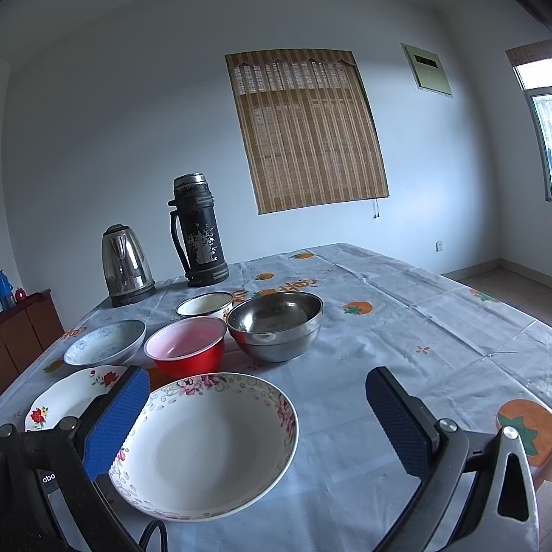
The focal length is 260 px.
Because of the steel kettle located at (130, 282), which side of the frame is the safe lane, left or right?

right

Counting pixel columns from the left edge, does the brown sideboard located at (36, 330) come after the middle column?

no

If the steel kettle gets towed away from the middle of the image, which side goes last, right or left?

right

